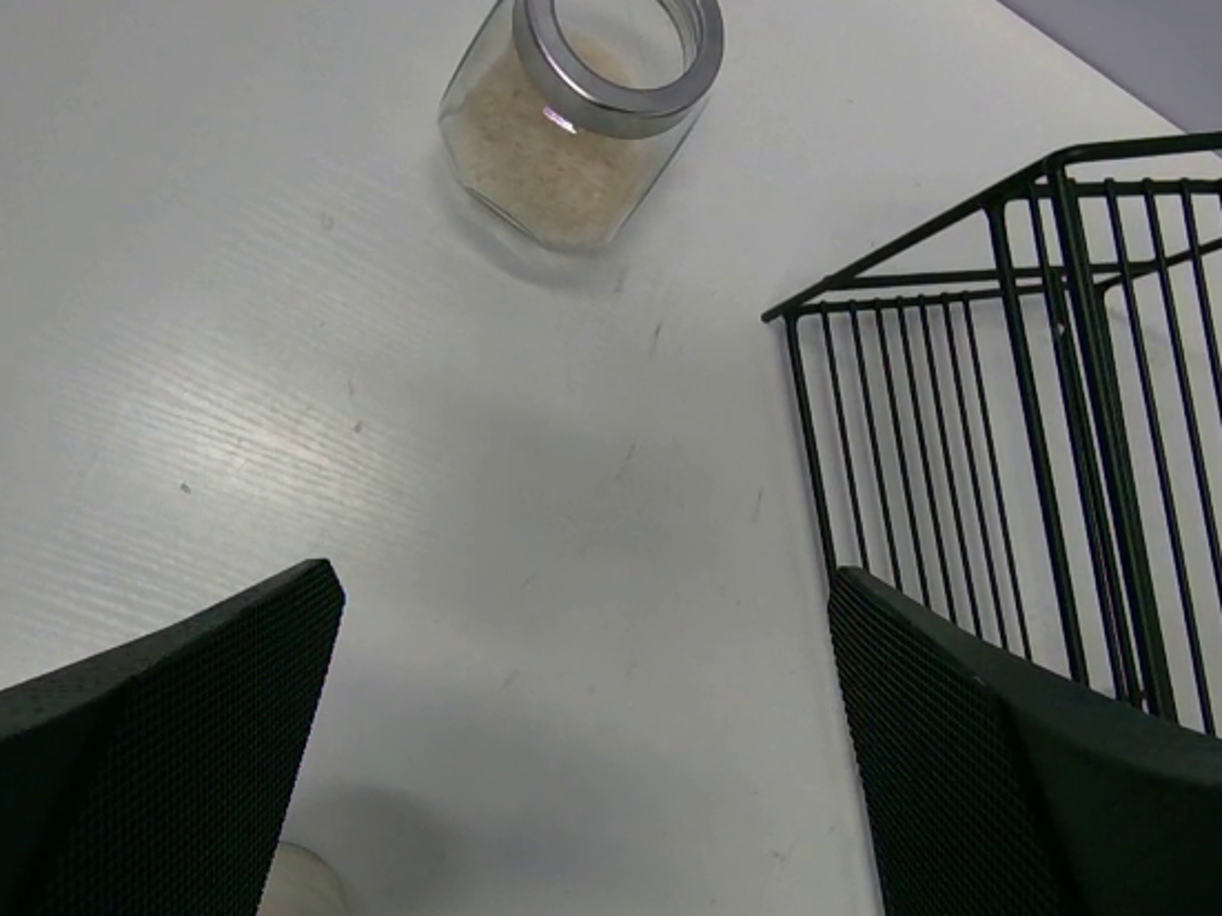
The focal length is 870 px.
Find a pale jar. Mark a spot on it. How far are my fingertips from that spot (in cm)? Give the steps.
Where the fingertips would meet: at (578, 579), depth ≈ 14.9 cm
Pale jar: at (584, 92), depth ≈ 26.5 cm
Ahead = object depth − fingertip depth = 26.5 − 14.9 = 11.6 cm
Right of the fingertips ≈ -0.3 cm
Down from the fingertips ≈ -13.5 cm
Straight-line distance = √(ahead² + right² + down²) = √(11.6² + (-0.3)² + (-13.5)²) = 17.8 cm
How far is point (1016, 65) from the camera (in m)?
0.46
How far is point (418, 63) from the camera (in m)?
0.35
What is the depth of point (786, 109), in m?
0.41
